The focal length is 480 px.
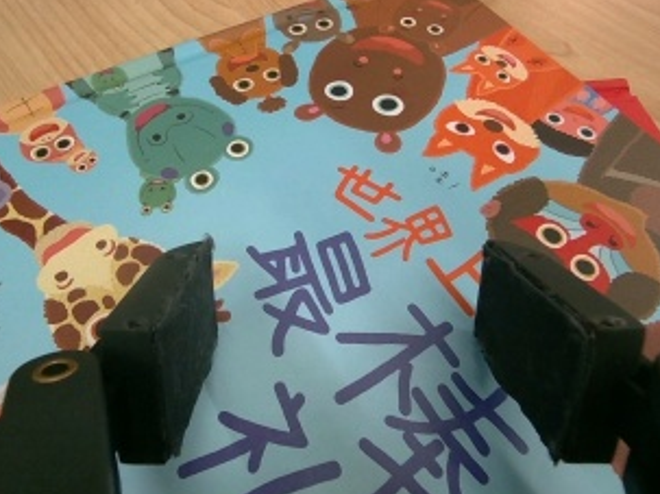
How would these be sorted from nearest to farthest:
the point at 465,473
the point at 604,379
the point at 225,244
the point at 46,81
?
1. the point at 604,379
2. the point at 465,473
3. the point at 225,244
4. the point at 46,81

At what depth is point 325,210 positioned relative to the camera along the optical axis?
124mm

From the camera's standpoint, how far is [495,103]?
0.482ft

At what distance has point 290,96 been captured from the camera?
0.15m

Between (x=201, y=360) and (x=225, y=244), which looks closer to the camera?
(x=201, y=360)

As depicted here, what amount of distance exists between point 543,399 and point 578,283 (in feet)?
0.06

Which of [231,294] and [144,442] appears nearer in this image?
[144,442]

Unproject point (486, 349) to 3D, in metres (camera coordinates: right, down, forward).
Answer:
(0.034, 0.022, 0.104)

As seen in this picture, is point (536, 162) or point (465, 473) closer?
point (465, 473)

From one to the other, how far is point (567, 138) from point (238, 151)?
3.76 inches

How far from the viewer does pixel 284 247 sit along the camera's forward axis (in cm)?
11.8

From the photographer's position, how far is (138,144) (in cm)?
13.4

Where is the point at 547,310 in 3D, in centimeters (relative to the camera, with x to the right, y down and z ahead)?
(3.2, 0.9, 7.2)

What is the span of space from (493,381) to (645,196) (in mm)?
71

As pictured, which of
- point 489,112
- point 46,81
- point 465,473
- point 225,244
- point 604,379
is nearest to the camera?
point 604,379

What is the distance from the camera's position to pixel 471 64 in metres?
0.16

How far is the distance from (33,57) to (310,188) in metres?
0.14

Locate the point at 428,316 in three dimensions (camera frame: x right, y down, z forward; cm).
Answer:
(2.2, 1.6, 11.0)

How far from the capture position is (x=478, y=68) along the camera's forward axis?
0.509 feet

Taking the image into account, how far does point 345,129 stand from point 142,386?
98 mm

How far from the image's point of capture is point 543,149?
13.8 centimetres

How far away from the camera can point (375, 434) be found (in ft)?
0.32

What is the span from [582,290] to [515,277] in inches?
0.42
